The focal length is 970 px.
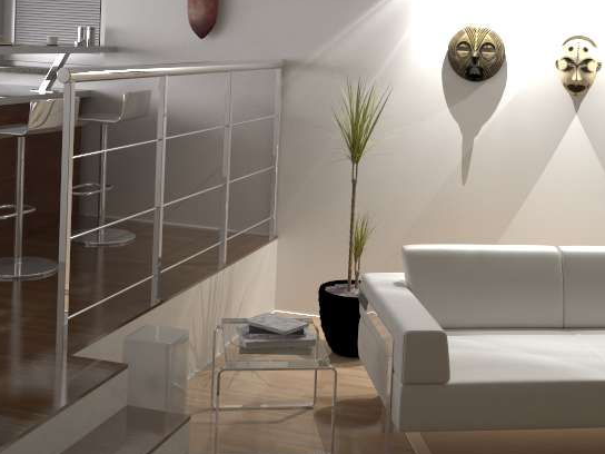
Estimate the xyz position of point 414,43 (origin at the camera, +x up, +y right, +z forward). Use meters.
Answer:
(1.03, 0.63, 5.39)

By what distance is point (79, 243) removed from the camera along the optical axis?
17.9 feet

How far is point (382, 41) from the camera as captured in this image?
544 centimetres

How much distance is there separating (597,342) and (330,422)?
1.20 m

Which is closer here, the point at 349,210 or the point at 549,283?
the point at 549,283

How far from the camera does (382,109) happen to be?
16.4 feet

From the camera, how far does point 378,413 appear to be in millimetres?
4457

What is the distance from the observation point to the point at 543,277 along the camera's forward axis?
4406mm

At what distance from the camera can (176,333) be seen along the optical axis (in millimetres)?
3902

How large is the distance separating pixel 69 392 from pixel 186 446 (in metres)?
0.48

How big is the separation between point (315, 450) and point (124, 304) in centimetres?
104

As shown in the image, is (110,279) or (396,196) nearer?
(110,279)

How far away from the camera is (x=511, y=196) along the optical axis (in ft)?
17.6

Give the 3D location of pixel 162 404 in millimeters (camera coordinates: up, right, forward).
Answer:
(-655, -521, 3823)

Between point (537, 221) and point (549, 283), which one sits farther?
point (537, 221)

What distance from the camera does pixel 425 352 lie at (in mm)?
3720

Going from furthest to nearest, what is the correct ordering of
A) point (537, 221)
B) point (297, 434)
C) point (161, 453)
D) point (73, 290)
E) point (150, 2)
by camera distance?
point (150, 2) > point (537, 221) > point (73, 290) > point (297, 434) > point (161, 453)

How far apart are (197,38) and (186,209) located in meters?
1.04

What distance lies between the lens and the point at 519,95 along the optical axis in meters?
5.26

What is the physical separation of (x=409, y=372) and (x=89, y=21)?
351cm

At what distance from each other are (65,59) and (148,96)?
1.95ft

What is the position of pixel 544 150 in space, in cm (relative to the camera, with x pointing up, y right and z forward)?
(41, 132, 527)

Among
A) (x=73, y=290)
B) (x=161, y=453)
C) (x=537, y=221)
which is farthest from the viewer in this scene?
(x=537, y=221)
